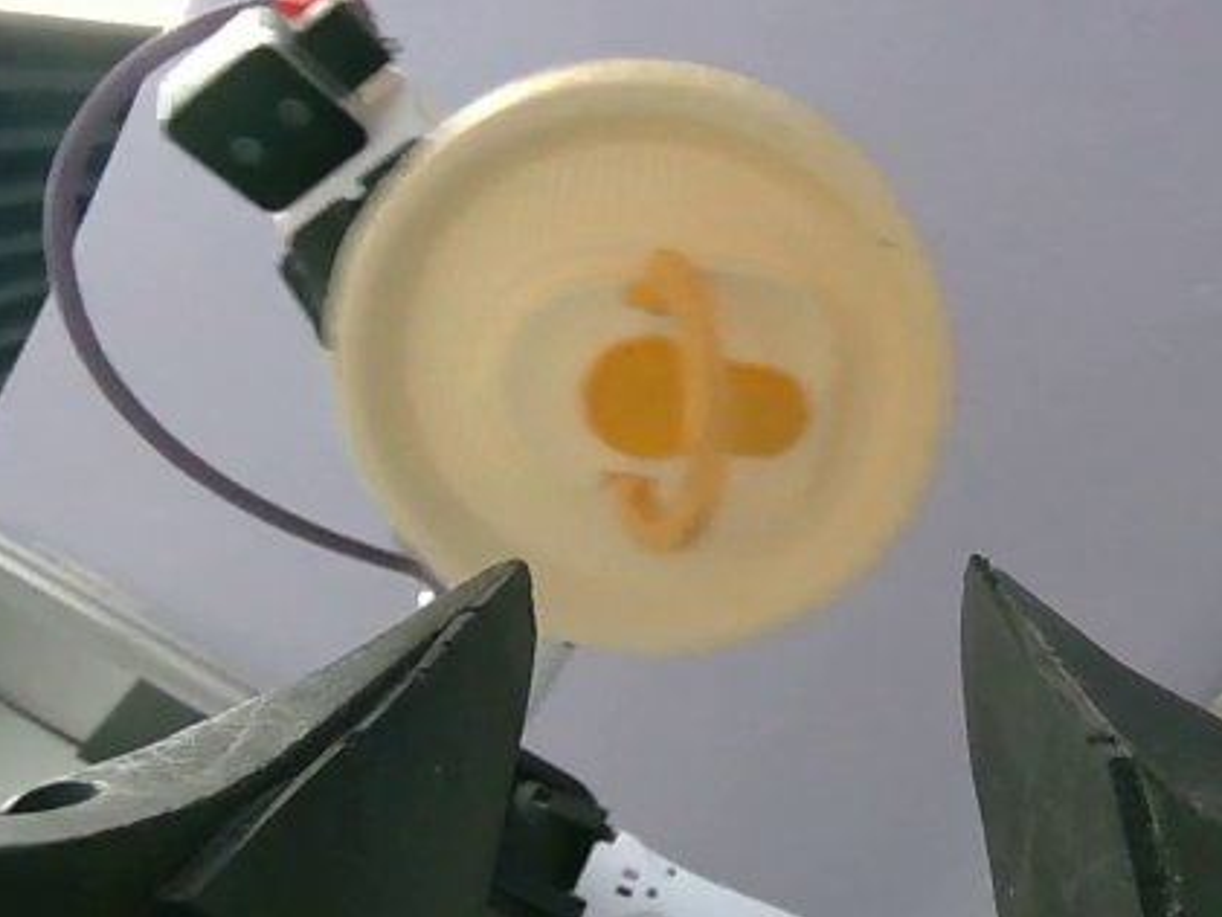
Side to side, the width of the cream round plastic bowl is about 4 inches.
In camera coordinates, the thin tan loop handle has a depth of 8 inches.
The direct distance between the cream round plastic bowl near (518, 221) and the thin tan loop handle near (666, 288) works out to 1 inch.
